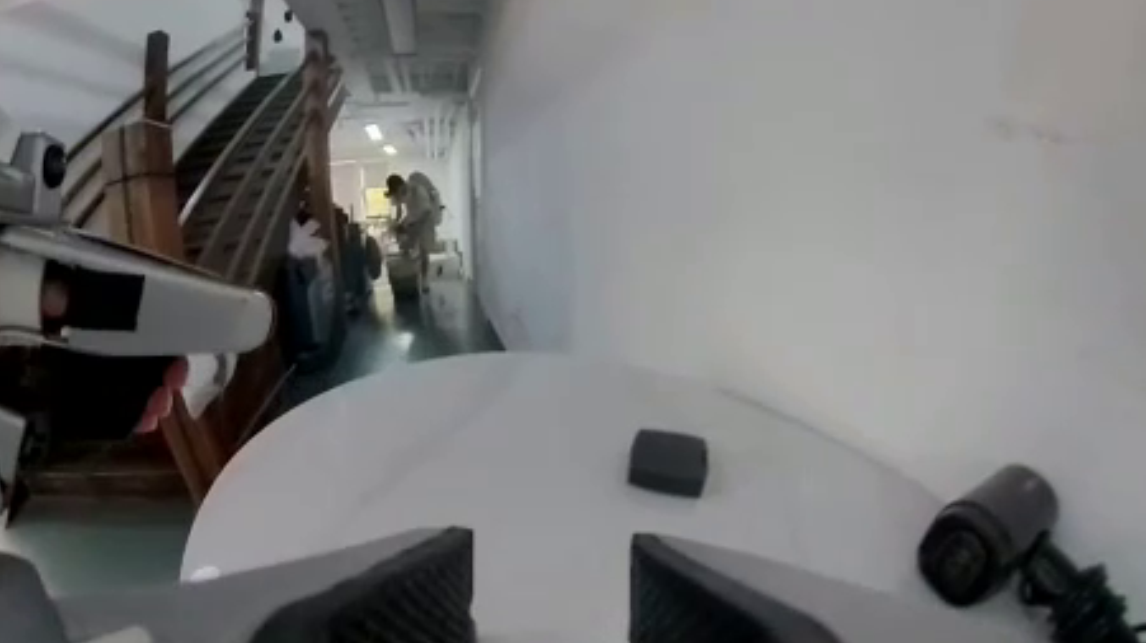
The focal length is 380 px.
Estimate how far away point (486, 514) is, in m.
0.283
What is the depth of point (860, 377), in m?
0.337
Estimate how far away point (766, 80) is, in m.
0.390
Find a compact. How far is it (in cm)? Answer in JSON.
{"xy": [672, 463], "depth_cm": 30.7}
